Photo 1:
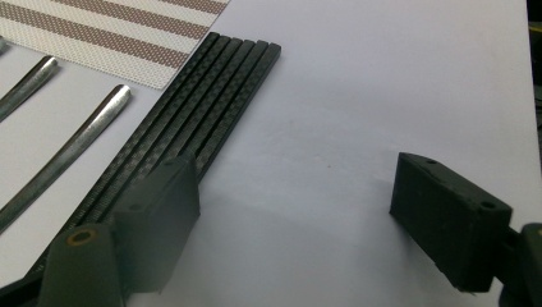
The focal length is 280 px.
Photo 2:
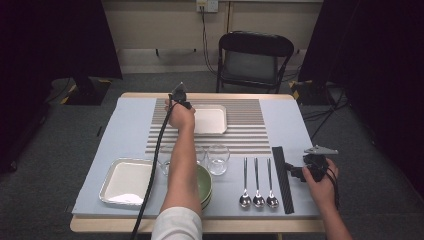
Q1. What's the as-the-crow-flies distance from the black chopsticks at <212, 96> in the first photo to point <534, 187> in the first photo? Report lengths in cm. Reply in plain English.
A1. Taking depth into account, the black chopsticks at <212, 96> in the first photo and point <534, 187> in the first photo are 13.8 centimeters apart.

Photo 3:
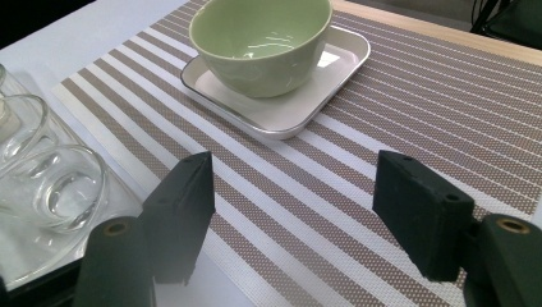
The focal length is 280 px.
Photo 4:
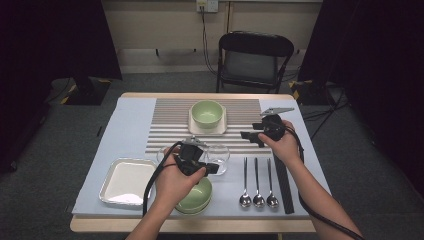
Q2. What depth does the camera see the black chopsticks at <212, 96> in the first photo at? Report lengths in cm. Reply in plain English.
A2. The picture puts the black chopsticks at <212, 96> in the first photo at a depth of 12.5 centimeters.

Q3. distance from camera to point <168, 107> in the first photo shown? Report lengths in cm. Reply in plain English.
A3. The range from the camera to point <168, 107> in the first photo shown is 12.3 centimeters.

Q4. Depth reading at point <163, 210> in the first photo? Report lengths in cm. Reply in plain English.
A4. The depth of point <163, 210> in the first photo is 6.8 centimeters.

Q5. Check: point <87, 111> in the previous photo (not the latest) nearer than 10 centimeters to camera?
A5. No

